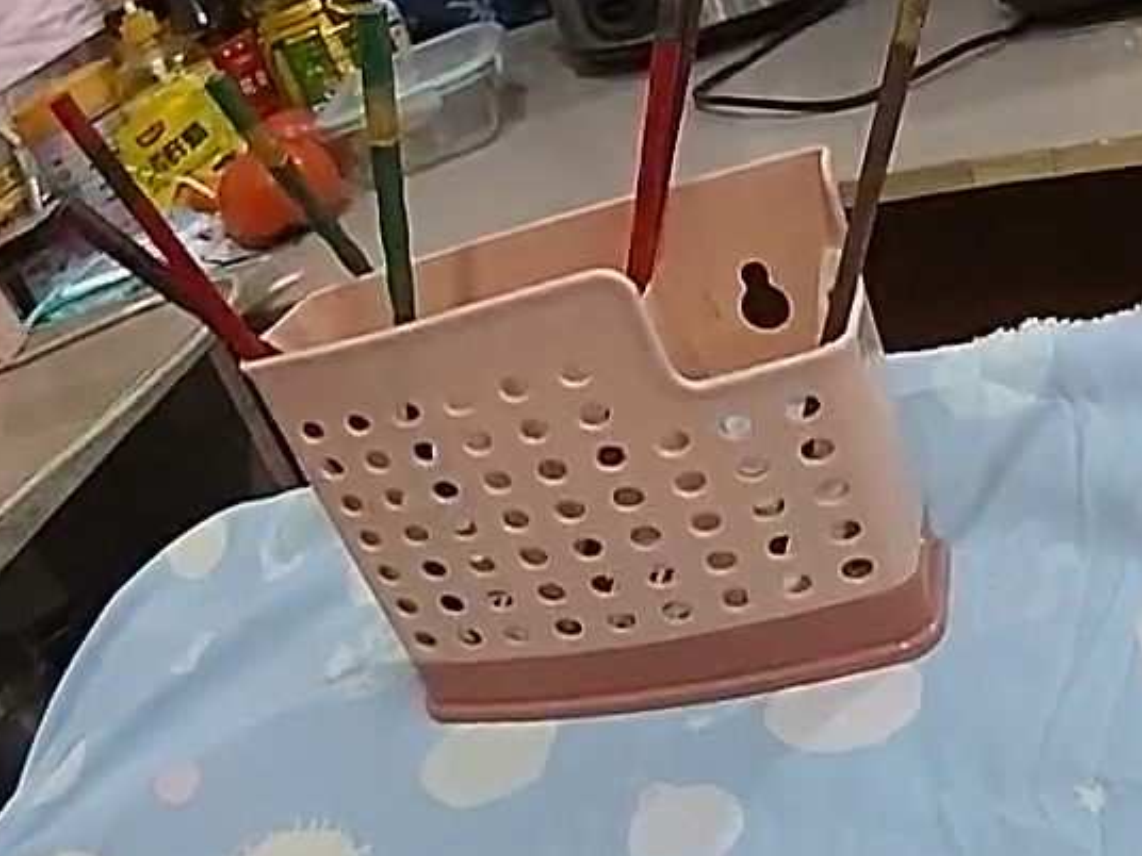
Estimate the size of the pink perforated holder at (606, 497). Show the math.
Real span ~ 15.9 cm
Opposite edges: (526, 226), (668, 704)
Apparent span = sqrt((668 - 526)**2 + (704 - 226)**2) = 499 px
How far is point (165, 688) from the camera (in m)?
0.518
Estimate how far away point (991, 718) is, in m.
0.366
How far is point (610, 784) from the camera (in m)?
0.402
